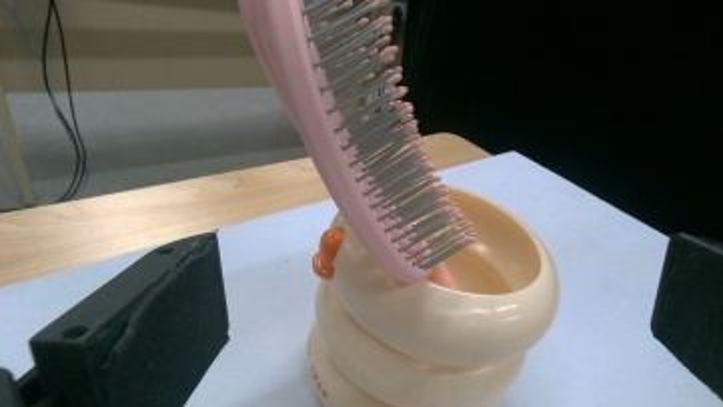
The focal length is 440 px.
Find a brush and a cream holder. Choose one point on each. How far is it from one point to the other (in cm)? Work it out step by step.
Brush: pixel (359, 165), depth ≈ 11.2 cm
Cream holder: pixel (419, 345), depth ≈ 15.9 cm
Difference in the image plane ≈ 6.1 cm
Depth difference = 15.9 - 11.2 = 4.7 cm
Total distance = √(difference in the image plane² + depth difference²) = √(6.1² + 4.7²) = 7.7 cm
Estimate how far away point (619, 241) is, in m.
0.42
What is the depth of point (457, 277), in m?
0.21
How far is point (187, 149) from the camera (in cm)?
167.9
